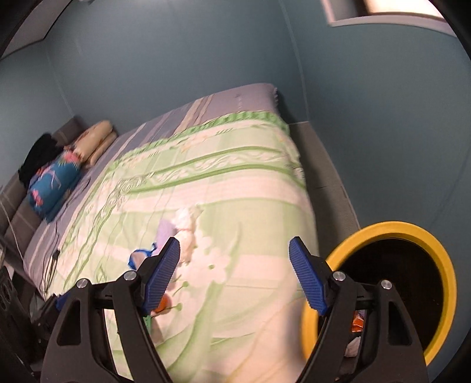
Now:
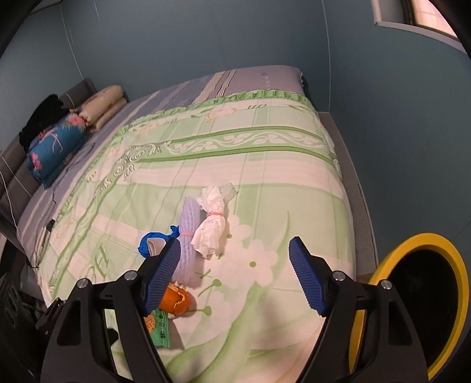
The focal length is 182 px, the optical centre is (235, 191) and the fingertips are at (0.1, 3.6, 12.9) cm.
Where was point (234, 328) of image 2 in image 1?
[198, 319]
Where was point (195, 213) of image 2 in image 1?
[169, 231]
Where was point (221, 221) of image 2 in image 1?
[187, 235]
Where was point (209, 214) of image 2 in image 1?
[178, 231]
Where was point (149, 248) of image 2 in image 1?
[133, 261]
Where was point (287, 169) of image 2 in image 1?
[242, 185]
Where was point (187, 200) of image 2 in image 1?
[162, 221]
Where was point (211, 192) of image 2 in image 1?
[182, 212]
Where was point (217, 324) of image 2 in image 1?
[186, 317]
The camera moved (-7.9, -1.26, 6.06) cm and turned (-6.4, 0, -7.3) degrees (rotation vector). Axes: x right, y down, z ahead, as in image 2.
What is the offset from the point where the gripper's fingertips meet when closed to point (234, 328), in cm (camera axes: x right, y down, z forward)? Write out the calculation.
Same point in image 1: (198, 319)
Lens distortion: too large to triangulate
Depth by eye ≈ 18.6 cm
Right of the camera ≈ -0.1 cm
Down from the camera ≈ 17.7 cm
From the fingertips = (right, down, depth) - fingertips = (-0.1, 17.7, 18.6) - (0.1, 3.6, 12.9) = (-0.2, 14.1, 5.7) cm
Between the fingers? no
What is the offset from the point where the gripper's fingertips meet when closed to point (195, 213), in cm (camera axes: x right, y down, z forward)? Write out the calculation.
Same point in image 1: (169, 231)
Lens distortion: too large to triangulate
Depth by eye ≈ 29.9 cm
Right of the camera ≈ -6.7 cm
Down from the camera ≈ 3.7 cm
From the fingertips = (right, down, depth) - fingertips = (-6.7, 3.7, 29.9) - (0.1, 3.6, 12.9) = (-6.8, 0.1, 17.0) cm
Between the fingers? no
